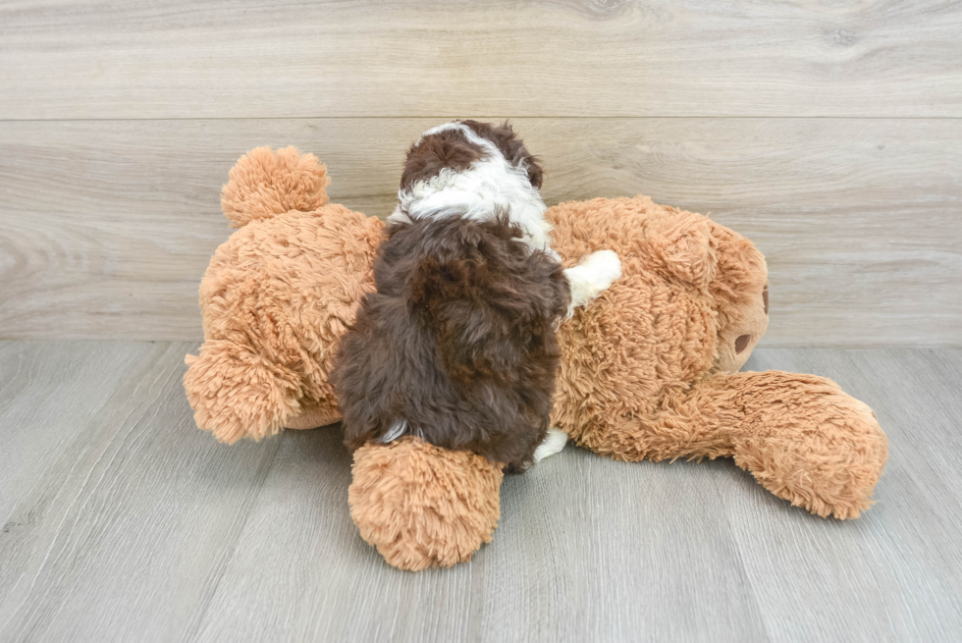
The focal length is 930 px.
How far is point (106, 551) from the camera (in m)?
0.71
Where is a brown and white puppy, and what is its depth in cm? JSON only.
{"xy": [464, 303], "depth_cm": 65.6}
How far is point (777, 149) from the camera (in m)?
0.86
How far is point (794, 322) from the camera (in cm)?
95.0
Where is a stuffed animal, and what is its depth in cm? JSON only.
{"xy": [601, 383], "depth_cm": 75.7}
